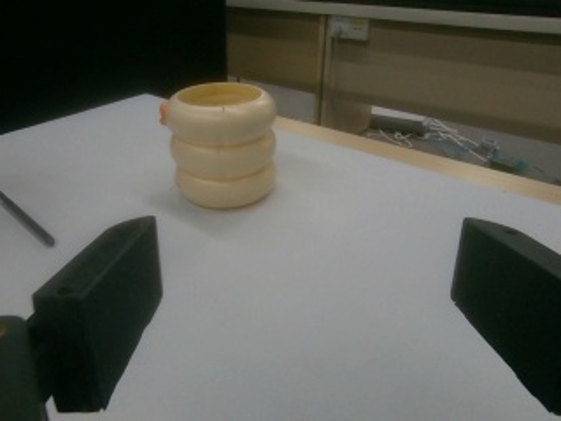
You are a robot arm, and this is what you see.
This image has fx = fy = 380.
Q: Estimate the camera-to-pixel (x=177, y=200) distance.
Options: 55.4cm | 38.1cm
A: 38.1cm
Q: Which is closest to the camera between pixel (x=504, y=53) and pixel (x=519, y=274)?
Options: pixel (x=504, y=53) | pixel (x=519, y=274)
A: pixel (x=519, y=274)
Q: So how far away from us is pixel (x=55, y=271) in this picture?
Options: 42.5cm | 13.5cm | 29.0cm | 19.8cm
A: 29.0cm
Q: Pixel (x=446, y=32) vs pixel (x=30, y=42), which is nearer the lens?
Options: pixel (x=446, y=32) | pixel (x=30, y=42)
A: pixel (x=30, y=42)
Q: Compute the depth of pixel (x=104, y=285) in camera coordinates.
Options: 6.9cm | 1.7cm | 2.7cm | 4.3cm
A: 6.9cm
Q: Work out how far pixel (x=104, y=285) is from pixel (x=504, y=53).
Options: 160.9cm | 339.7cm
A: 160.9cm
